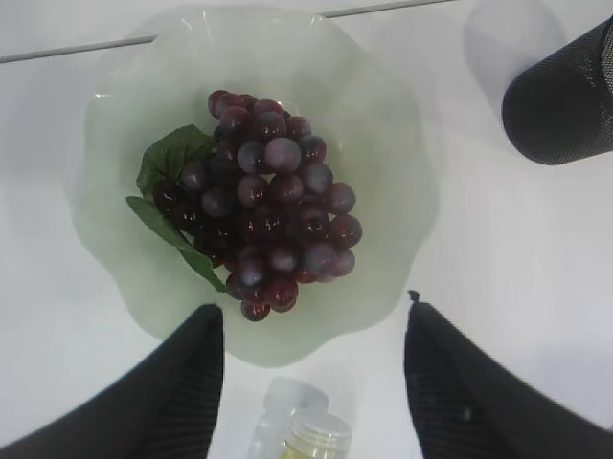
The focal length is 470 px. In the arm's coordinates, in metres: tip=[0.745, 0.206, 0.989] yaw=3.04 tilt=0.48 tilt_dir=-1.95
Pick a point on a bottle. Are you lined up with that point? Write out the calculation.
Bottle: at (320, 435)
Going straight down, the gripper lands at: (273, 290)
Gap right in the image ≈ 0.031 m
Gap up in the image ≈ -0.087 m
Image right, in the arm's axes = (cos(yaw), sin(yaw)) = (cos(3.04), sin(3.04)) = (-0.995, 0.101)
Image up, in the arm's axes = (-sin(yaw), cos(yaw)) = (-0.101, -0.995)
Move = gap right × image right + gap up × image up = 0.031 × (-0.995, 0.101) + (-0.087) × (-0.101, -0.995) = (-0.022, 0.090) m
Goal = tip + move = (0.745, 0.206) + (-0.022, 0.090) = (0.723, 0.296) m
Length of the move = √((-0.022)² + 0.090²) = 0.093 m
Lined up (within 0.02 m)? 0.093 ≥ 0.02, so no
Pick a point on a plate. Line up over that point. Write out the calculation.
Plate: at (292, 57)
Going straight down, the gripper lands at: (273, 290)
Gap right in the image ≈ 0.012 m
Gap up in the image ≈ 0.151 m
Image right, in the arm's axes = (cos(yaw), sin(yaw)) = (cos(3.04), sin(3.04)) = (-0.995, 0.101)
Image up, in the arm's axes = (-sin(yaw), cos(yaw)) = (-0.101, -0.995)
Move = gap right × image right + gap up × image up = 0.012 × (-0.995, 0.101) + 0.151 × (-0.101, -0.995) = (-0.027, -0.149) m
Goal = tip + move = (0.745, 0.206) + (-0.027, -0.149) = (0.718, 0.057) m
Length of the move = √((-0.027)² + (-0.149)²) = 0.151 m
Lined up before moving (within 0.02 m)? 0.151 ≥ 0.02, so no
